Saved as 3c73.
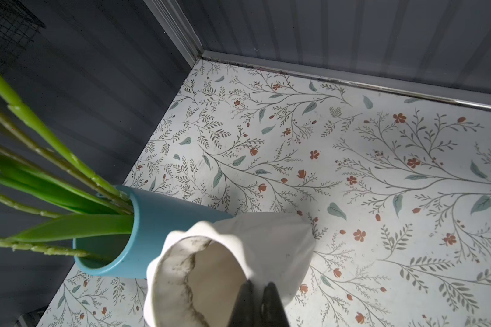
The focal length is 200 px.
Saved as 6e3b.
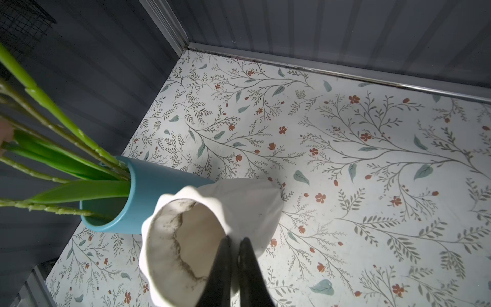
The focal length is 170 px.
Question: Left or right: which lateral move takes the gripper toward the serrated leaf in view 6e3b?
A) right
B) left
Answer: A

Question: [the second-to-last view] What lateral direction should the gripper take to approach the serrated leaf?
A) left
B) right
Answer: B

